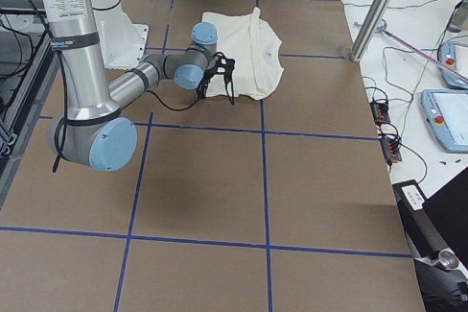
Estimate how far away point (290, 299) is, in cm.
92.8
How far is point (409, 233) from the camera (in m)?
1.117
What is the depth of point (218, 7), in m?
1.639
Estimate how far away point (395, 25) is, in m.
1.732
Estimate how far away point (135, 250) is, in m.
0.999
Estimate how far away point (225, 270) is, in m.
0.967
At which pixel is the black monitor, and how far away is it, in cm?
(464, 221), 88.1 cm
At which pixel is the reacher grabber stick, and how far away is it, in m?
(383, 28), 1.693 m
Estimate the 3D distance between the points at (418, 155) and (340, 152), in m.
0.317
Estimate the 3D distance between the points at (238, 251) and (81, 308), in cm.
43.8
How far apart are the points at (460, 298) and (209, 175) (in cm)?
77.5
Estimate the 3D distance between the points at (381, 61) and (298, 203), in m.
0.895
